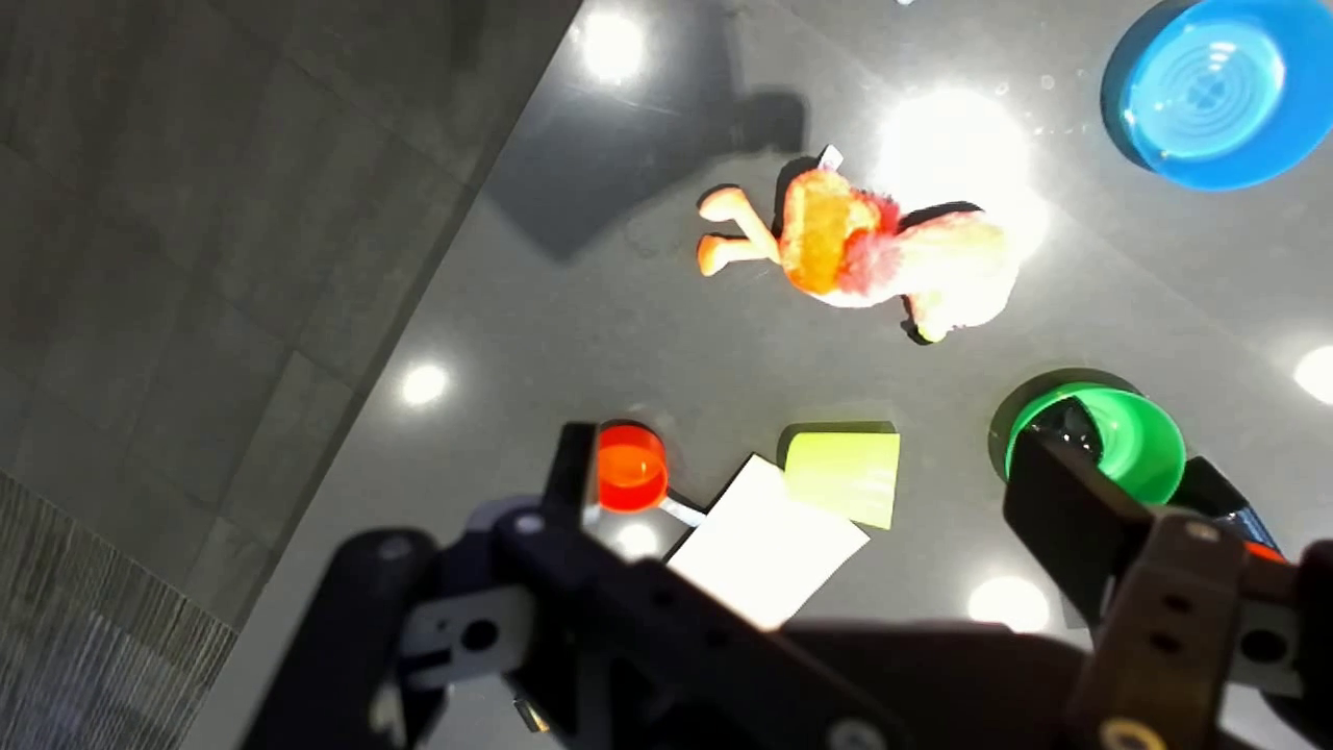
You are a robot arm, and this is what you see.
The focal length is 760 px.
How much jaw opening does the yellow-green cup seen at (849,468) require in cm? 8.5 cm
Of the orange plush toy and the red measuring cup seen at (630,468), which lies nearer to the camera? the orange plush toy
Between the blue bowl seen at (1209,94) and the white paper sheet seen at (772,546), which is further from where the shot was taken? the white paper sheet
